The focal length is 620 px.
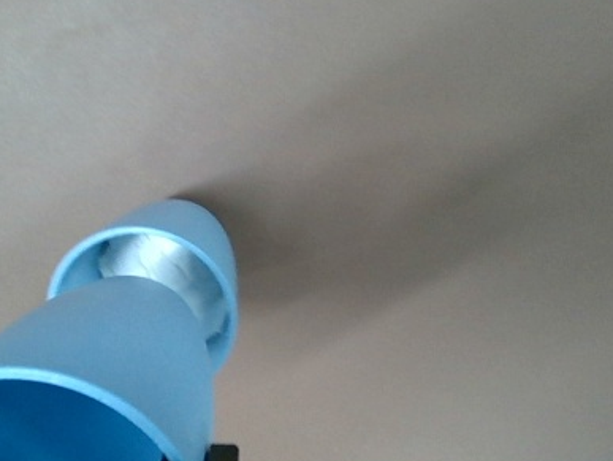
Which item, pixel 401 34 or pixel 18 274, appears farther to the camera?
pixel 18 274

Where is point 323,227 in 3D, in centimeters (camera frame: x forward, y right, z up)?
(35.1, 0.9, 0.2)

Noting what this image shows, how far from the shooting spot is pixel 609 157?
1.135 ft

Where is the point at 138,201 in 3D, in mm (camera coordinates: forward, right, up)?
(344, -96, 16)

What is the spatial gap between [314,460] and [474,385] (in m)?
0.112

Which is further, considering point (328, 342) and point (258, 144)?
point (328, 342)

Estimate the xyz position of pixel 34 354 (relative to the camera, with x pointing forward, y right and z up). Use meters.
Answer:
(0.134, -0.063, -0.028)

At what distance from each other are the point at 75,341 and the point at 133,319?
0.087 feet

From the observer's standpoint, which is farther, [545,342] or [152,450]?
[545,342]

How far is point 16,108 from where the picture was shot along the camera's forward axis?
327 millimetres

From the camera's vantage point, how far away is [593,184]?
1.147 feet

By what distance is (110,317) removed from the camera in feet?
0.537

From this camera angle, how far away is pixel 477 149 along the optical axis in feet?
1.122

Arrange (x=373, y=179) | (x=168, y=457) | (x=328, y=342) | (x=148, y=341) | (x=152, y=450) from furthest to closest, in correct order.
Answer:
(x=328, y=342) → (x=373, y=179) → (x=152, y=450) → (x=148, y=341) → (x=168, y=457)

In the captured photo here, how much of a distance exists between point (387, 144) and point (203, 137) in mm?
100

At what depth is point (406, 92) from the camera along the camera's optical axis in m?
0.332

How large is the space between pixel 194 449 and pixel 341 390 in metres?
0.251

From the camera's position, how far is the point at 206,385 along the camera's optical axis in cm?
18.2

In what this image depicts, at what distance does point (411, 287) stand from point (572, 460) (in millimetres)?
160

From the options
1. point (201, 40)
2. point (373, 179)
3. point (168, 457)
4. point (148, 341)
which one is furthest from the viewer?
point (373, 179)

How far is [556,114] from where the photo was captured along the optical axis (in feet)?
1.111

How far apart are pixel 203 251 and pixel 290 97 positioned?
115mm

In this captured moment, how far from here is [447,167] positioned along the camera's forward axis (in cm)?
34.4
